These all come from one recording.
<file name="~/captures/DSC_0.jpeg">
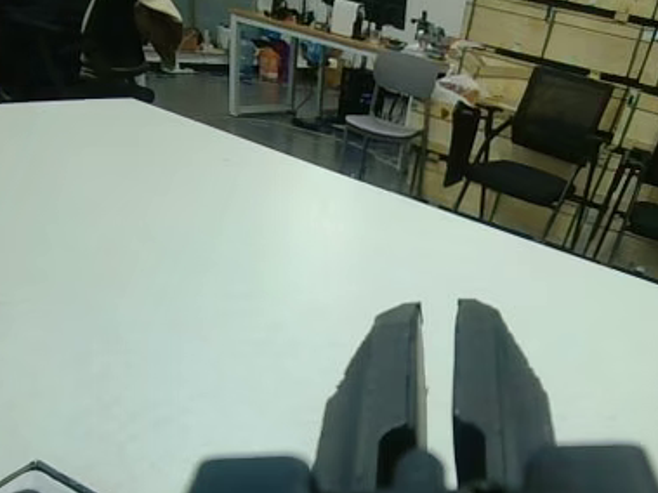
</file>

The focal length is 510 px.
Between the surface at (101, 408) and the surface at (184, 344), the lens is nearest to the surface at (101, 408).
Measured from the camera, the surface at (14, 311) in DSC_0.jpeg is 0.364m away.
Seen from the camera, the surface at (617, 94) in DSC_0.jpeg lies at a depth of 2.536m.
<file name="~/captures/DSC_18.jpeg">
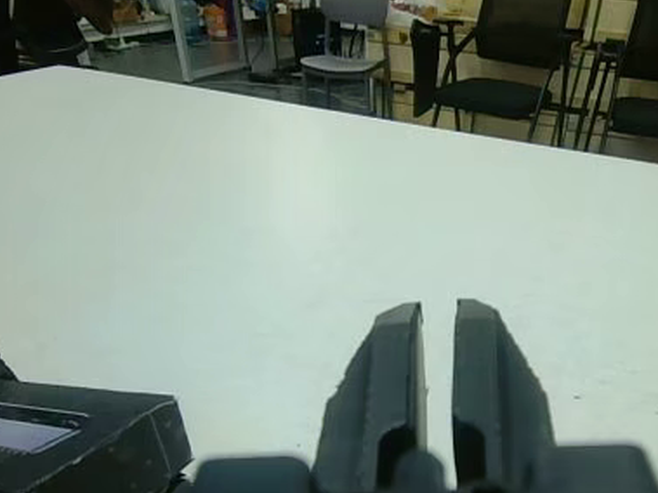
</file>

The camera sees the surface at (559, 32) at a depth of 2.348m.
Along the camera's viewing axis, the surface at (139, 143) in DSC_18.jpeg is 0.585m out.
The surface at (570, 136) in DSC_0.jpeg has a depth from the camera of 2.412m.
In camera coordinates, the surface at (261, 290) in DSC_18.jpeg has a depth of 0.324m.
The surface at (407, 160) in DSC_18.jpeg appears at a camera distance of 0.527m.
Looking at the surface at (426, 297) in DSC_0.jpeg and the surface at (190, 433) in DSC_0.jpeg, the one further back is the surface at (426, 297) in DSC_0.jpeg.
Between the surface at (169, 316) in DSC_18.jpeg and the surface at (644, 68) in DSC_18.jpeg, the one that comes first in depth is the surface at (169, 316) in DSC_18.jpeg.
